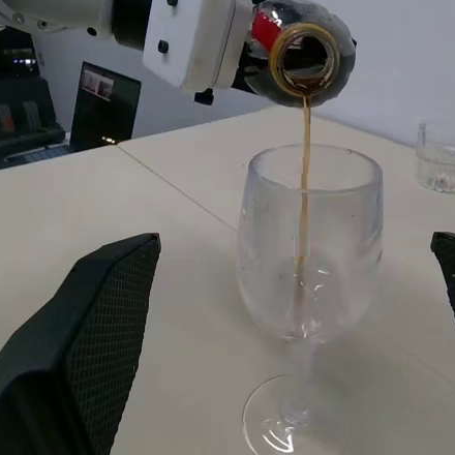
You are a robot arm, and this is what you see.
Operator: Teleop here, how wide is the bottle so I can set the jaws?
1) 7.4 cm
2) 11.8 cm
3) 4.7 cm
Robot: 3
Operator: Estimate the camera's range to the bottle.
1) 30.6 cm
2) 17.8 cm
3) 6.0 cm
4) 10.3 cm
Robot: 2
